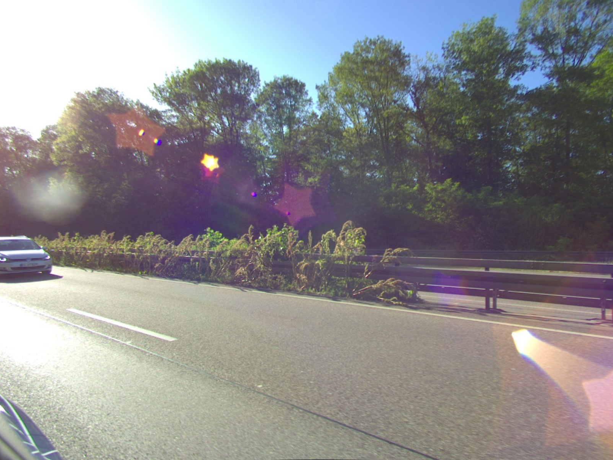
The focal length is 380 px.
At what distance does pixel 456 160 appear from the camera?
1691 inches

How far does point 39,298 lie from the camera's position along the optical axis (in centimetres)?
971

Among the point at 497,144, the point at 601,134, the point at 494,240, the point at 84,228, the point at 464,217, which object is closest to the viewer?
the point at 494,240

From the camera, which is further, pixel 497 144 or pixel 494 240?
pixel 497 144

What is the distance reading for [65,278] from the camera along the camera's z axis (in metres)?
14.5

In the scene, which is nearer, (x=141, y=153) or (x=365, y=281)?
(x=365, y=281)

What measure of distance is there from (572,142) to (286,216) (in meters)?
32.1

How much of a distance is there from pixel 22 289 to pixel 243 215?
3372cm

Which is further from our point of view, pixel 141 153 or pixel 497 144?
pixel 141 153

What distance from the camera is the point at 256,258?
34.7 feet

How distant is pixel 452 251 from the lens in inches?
1266

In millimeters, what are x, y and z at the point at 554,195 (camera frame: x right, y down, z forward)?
(25324, -3407, 37962)

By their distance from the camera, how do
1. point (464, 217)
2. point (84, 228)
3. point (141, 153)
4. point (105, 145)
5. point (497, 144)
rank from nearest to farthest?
1. point (464, 217)
2. point (497, 144)
3. point (84, 228)
4. point (105, 145)
5. point (141, 153)

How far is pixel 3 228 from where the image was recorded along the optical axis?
238 ft

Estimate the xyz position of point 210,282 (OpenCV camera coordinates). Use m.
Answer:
(-2.91, 1.56, 11.84)

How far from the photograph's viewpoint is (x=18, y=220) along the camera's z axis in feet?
226

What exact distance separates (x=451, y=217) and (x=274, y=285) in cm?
2812

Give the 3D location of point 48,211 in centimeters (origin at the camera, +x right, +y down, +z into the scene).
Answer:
(-3806, -270, 5813)

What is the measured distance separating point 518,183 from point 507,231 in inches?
989

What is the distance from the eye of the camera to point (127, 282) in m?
12.5

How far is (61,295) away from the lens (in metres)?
10.1

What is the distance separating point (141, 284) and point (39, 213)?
6522 centimetres

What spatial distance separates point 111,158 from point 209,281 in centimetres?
6287
